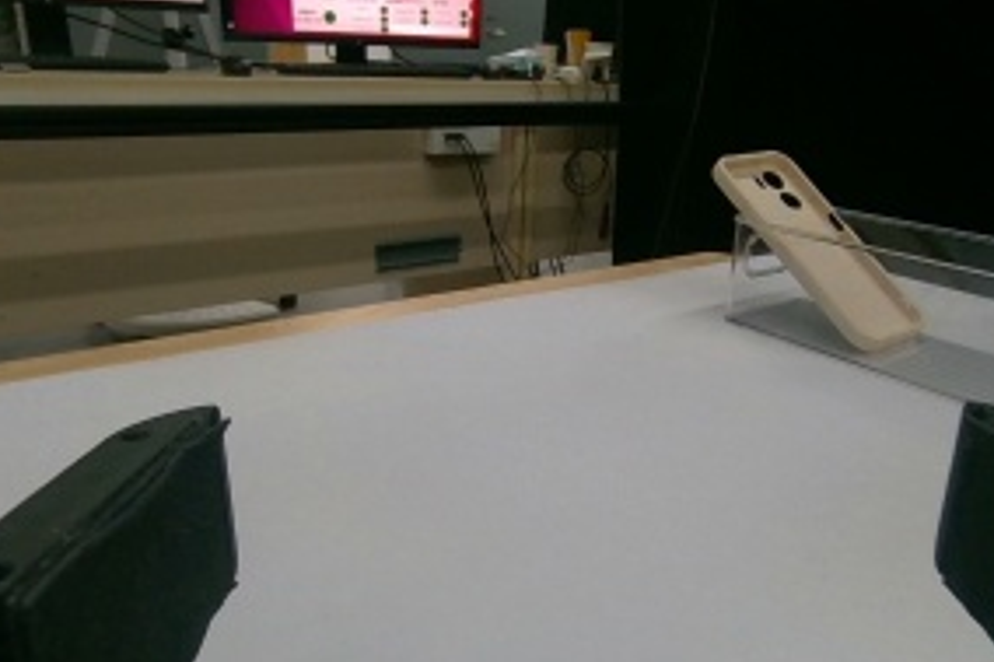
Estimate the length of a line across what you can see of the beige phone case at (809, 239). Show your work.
Actual size ≈ 17.3 cm
Edge pixels: (733, 155), (903, 342)
Size in the image = √((903 - 733)² + (342 - 155)²) = 253 px
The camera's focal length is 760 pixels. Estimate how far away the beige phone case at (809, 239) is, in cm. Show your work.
Depth = focal length · actual size / size in the image = 760 · 17.3 / 253 = 52.0 cm
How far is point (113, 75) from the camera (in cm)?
129.0
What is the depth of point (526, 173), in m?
1.790
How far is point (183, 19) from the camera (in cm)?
181.9
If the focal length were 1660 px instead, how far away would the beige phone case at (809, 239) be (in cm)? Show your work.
Depth = focal length · actual size / size in the image = 1660 · 17.3 / 253 = 113.5 cm
